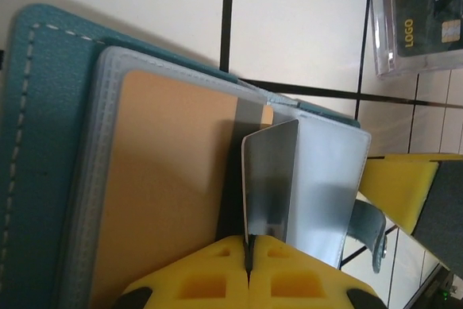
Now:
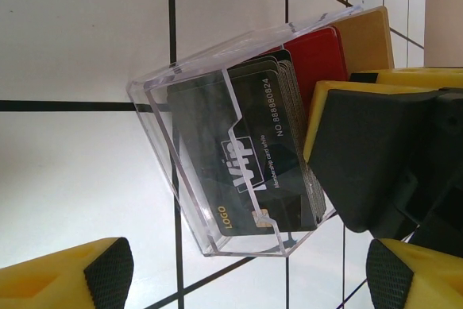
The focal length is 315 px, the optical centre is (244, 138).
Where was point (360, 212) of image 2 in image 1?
moved
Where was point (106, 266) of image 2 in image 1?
on the gripper
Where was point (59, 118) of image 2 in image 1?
out of view
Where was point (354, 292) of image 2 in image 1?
hidden
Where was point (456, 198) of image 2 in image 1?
out of view
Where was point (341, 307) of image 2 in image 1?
hidden
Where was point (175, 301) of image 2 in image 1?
[355, 101]
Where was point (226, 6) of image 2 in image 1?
out of view
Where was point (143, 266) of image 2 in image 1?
[344, 48]
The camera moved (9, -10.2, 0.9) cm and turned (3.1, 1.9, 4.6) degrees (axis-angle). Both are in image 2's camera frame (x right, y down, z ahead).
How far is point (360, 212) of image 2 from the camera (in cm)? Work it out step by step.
In image 1: it moved, so can't triangulate
Depth ~ 11.9 cm
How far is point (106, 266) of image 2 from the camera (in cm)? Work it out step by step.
In image 1: it moves with the camera, so can't triangulate
Depth ~ 8.0 cm
